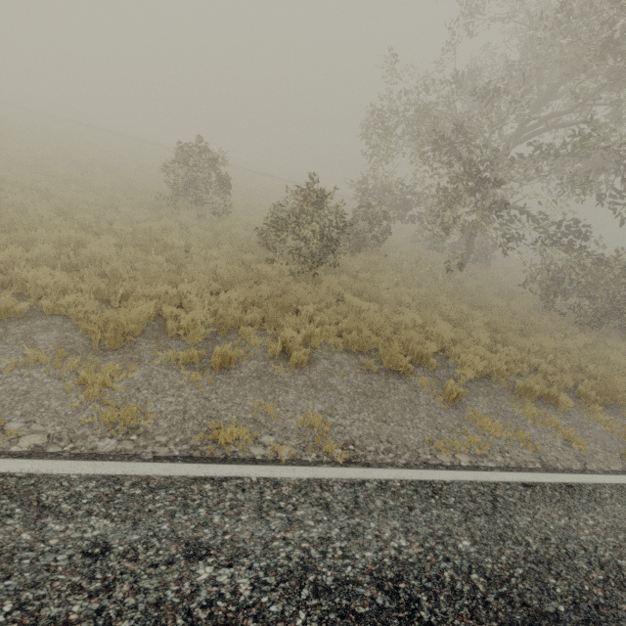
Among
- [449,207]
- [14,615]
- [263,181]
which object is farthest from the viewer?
[263,181]

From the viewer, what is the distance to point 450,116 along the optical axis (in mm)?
13898

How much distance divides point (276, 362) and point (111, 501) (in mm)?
3407

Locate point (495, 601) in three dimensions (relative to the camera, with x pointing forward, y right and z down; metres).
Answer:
(3.14, 1.83, 2.89)

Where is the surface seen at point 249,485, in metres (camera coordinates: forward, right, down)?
(3.61, -0.73, 1.99)

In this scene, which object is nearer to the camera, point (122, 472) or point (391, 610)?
point (391, 610)

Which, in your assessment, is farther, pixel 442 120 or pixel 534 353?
pixel 442 120

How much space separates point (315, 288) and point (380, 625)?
738 cm

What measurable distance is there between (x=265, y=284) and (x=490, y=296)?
11.1 m

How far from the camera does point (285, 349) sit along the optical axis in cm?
661

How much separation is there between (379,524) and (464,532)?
1.09m

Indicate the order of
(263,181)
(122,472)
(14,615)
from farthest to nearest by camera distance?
(263,181), (122,472), (14,615)

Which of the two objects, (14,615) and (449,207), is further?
(449,207)

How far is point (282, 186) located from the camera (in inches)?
1307

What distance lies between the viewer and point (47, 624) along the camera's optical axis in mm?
2246

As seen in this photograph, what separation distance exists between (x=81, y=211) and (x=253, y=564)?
1217 centimetres

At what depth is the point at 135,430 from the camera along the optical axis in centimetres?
403

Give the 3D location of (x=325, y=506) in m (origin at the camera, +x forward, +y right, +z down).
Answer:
(3.61, 0.14, 2.23)

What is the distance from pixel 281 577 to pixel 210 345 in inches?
158

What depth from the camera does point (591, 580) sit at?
11.8 feet

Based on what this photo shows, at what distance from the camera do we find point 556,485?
4.88m
